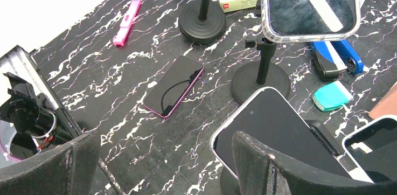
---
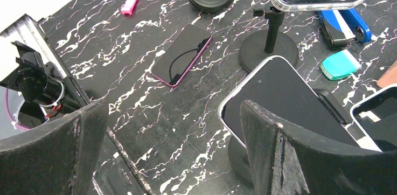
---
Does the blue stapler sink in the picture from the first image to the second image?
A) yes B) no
B) no
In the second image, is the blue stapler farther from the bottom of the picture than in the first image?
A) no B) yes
B) yes
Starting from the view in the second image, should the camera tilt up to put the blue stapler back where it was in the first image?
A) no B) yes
B) yes
